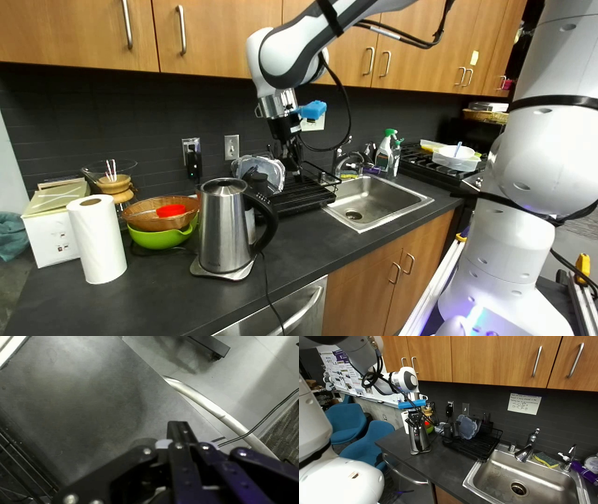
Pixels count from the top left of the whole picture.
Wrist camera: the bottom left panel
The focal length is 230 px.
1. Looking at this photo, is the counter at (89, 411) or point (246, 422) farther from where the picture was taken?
point (246, 422)
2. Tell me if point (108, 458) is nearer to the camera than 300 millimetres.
no
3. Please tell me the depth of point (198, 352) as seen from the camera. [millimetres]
1317 millimetres
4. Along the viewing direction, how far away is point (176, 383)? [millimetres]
516 millimetres
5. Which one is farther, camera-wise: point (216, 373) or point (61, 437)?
point (216, 373)
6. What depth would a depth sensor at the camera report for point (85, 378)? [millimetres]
426 millimetres
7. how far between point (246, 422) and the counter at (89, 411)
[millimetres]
1163 millimetres
